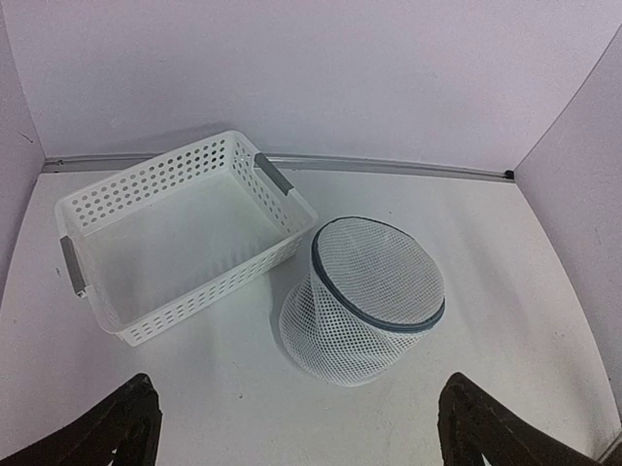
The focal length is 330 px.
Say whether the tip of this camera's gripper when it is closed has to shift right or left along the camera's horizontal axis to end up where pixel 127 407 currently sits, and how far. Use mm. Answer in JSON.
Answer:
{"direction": "left", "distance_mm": 48}

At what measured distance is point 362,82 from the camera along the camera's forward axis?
1.745ft

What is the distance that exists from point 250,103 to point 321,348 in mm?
403

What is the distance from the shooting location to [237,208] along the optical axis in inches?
20.10

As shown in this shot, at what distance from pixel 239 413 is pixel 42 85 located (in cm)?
56.9

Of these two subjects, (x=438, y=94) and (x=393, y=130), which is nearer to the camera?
(x=438, y=94)

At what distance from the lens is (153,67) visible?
1.417ft

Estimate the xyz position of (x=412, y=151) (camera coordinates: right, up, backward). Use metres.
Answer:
(0.243, 0.169, -0.698)

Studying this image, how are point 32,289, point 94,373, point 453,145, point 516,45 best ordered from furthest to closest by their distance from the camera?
point 453,145 → point 516,45 → point 32,289 → point 94,373

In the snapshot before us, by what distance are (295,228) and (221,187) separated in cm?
15.0

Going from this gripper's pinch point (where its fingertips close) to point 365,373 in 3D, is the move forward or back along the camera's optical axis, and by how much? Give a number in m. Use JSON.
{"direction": "forward", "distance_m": 0.246}

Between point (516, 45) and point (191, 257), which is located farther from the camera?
point (516, 45)

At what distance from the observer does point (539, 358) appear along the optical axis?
469 mm

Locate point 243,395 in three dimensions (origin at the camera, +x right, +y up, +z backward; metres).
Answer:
(-0.070, -0.198, -0.354)

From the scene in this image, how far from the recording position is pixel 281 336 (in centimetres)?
38.2

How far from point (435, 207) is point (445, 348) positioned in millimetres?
290

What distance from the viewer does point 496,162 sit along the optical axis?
0.779 meters

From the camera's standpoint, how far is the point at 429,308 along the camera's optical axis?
31.8 centimetres

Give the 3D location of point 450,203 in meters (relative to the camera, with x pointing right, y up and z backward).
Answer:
(0.307, 0.051, -0.646)

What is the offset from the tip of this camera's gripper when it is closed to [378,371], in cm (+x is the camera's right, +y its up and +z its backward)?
(8.5, -10.8, -24.8)

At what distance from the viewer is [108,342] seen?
34.6cm

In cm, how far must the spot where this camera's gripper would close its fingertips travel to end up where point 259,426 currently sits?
30.5

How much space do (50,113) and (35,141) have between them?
2.63 inches

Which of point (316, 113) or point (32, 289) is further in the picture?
point (316, 113)

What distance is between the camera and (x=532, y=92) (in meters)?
0.591

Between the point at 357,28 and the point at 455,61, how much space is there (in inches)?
8.21

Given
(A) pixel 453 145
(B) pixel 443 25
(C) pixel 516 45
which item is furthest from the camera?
(A) pixel 453 145
